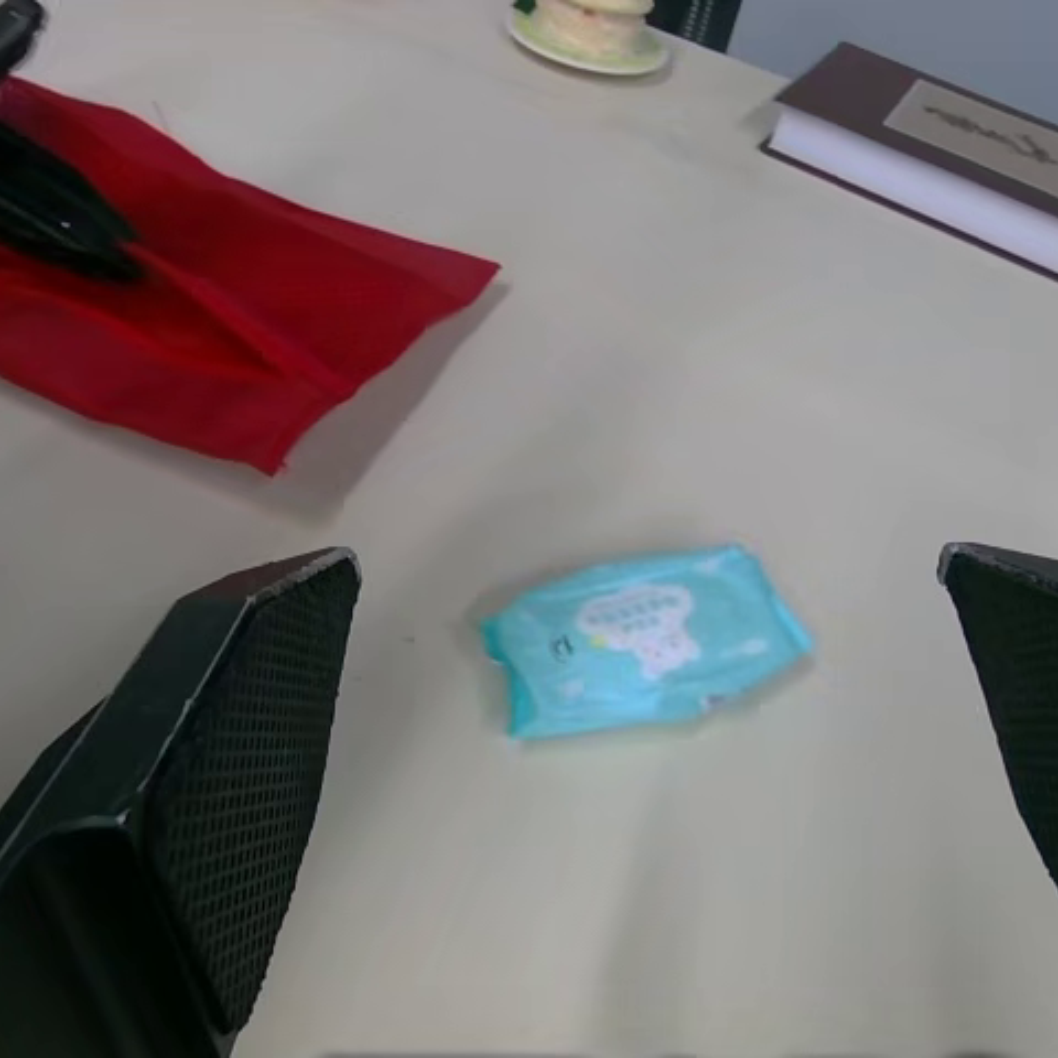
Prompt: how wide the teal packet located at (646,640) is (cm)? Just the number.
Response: 5.1

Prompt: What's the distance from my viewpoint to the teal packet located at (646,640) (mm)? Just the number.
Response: 258

